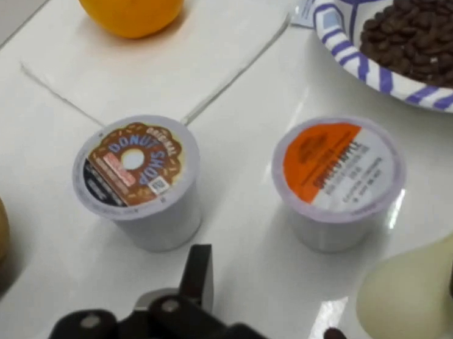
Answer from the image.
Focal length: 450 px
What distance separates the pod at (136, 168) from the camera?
Maybe 18.3 centimeters.
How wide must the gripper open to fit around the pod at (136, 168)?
About 5.0 centimeters, judging by the image.
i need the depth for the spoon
Approximately 17.8 centimeters.
